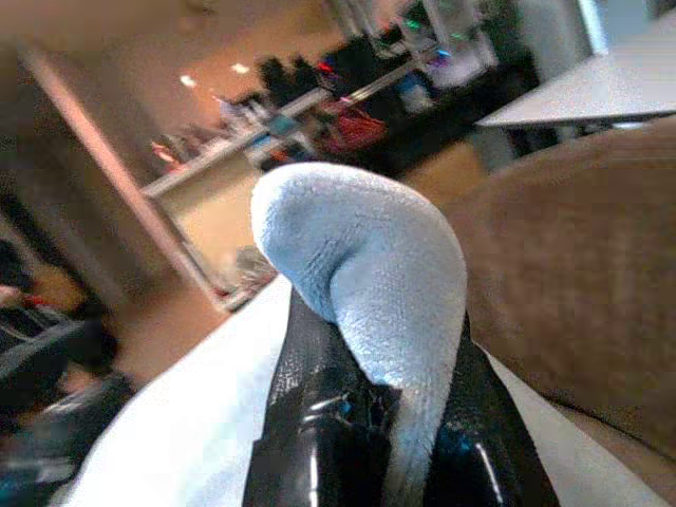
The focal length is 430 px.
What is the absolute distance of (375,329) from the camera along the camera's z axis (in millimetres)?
61

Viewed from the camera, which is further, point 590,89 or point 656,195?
point 590,89

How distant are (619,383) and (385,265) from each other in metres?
0.62

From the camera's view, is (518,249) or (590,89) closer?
(518,249)

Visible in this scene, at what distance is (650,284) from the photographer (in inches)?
18.82

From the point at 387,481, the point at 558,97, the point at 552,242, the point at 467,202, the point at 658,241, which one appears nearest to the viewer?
the point at 387,481

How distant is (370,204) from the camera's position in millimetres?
63

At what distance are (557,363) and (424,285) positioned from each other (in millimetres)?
665

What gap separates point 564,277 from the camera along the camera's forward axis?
57.8cm

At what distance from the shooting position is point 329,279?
0.215ft

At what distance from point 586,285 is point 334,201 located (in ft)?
1.92

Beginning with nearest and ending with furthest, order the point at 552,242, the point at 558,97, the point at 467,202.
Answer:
the point at 552,242, the point at 467,202, the point at 558,97

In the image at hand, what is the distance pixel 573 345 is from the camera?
0.59 meters

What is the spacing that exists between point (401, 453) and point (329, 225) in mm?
34

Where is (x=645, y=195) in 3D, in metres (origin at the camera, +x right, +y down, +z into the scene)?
(0.349, -0.059, 0.484)

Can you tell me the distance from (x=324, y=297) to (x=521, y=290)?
641 mm

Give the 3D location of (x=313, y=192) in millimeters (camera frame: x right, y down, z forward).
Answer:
(-4, -8, 62)

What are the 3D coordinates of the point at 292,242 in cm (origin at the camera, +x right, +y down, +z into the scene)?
(-0.7, -0.1, 6.6)

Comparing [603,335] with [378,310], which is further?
[603,335]

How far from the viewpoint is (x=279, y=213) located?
0.06m

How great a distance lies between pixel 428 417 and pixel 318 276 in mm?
26

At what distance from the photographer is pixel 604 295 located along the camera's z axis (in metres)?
0.53

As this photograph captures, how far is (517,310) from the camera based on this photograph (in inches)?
25.78
